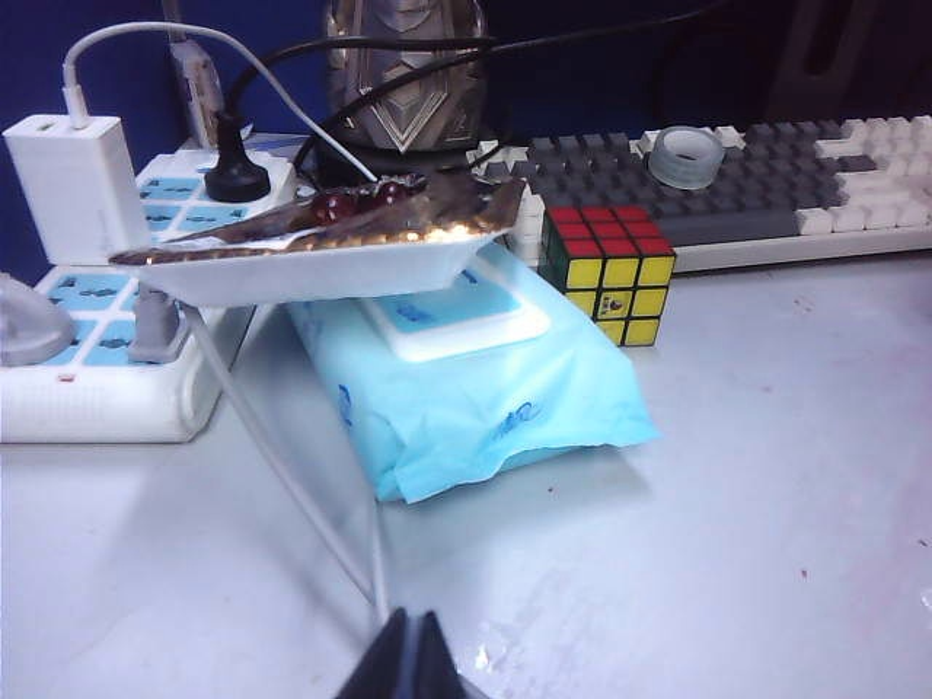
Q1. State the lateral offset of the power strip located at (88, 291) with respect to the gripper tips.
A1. 18.5 centimeters left

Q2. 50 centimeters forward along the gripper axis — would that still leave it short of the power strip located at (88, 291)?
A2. Nope

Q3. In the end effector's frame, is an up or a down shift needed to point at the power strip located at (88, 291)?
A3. Down

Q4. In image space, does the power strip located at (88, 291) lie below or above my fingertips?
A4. Above

